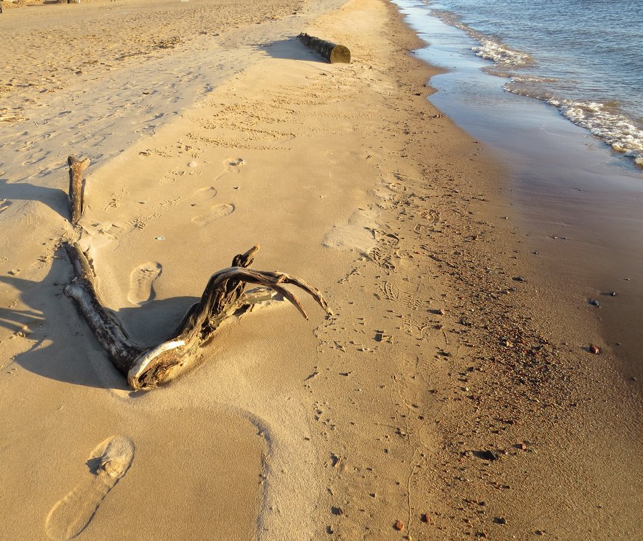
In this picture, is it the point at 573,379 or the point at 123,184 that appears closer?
the point at 573,379

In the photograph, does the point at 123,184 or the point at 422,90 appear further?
the point at 422,90

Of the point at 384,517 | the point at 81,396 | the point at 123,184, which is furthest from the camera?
the point at 123,184

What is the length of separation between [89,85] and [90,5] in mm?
16751

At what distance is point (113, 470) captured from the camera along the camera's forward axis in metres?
2.47

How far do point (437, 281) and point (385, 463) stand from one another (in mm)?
1973

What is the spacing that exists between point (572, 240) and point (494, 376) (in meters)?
2.39

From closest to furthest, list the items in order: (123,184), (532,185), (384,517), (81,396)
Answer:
(384,517)
(81,396)
(123,184)
(532,185)

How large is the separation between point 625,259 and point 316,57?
9.65 metres

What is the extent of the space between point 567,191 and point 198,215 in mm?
4569

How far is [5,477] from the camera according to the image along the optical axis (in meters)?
2.40

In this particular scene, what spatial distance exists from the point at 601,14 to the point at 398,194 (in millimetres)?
20350

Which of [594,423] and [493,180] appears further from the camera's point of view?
[493,180]

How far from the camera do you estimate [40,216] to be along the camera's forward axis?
167 inches

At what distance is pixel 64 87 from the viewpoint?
28.7ft

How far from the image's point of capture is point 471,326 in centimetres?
367

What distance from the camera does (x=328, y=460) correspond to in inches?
103

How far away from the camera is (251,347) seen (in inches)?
131

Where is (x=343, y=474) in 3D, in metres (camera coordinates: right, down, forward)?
(0.12, 1.13, 2.54)

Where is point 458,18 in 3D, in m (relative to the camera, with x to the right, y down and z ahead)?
(7.05, -12.95, 23.64)

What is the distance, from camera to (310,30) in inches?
605

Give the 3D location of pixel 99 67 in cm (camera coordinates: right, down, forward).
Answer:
(-498, -454, 1031)

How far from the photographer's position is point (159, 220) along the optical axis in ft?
15.1
